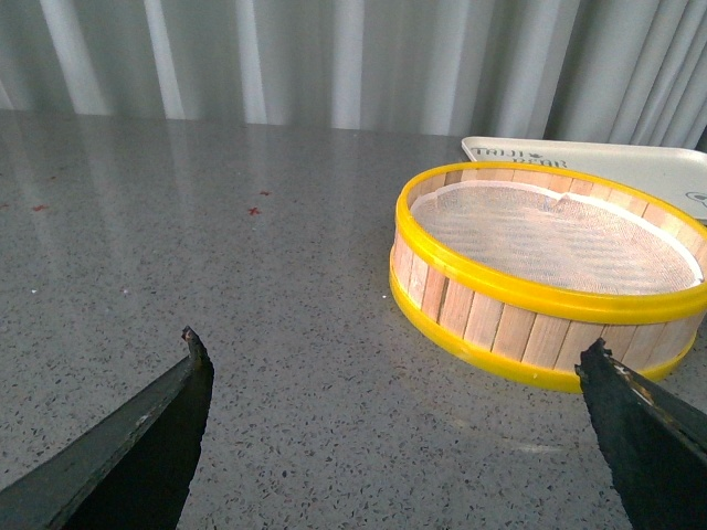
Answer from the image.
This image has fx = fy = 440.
Input: Say how far the tool tip is from the round wooden steamer basket at (552, 266). Use centimeters.
Output: about 27 centimetres
